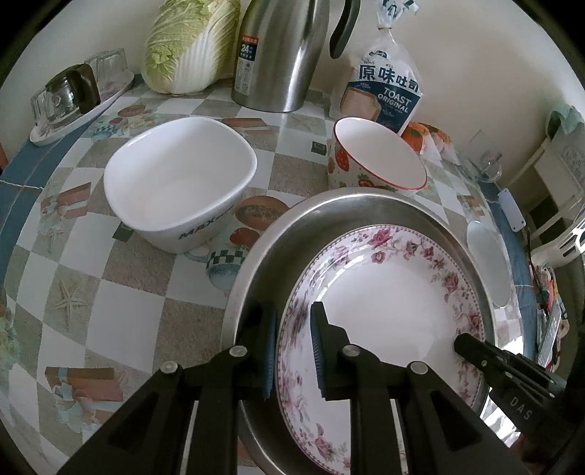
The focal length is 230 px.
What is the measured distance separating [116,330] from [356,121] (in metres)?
0.313

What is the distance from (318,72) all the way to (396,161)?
28.5 cm

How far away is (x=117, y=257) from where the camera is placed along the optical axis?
0.151m

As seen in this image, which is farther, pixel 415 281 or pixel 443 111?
pixel 443 111

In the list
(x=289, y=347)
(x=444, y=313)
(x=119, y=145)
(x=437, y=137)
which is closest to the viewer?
(x=289, y=347)

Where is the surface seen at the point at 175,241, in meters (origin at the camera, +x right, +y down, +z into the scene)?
(-0.078, -0.006, 0.137)

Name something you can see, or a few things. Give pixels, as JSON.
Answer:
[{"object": "steel thermos jug", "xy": [281, 54]}, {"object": "napa cabbage", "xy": [190, 44]}]

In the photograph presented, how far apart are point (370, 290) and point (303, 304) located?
5.8 centimetres

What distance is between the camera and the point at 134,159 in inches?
5.54

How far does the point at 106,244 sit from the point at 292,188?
19.3 cm

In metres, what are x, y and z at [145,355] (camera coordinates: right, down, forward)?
(-0.107, 0.077, 0.126)

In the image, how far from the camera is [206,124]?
0.529 feet

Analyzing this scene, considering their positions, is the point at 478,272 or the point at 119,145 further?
the point at 119,145

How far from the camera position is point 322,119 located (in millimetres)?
315

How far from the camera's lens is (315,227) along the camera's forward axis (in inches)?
5.49

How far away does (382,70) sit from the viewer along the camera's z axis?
8.76 inches

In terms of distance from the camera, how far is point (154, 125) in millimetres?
230

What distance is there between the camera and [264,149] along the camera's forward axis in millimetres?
246
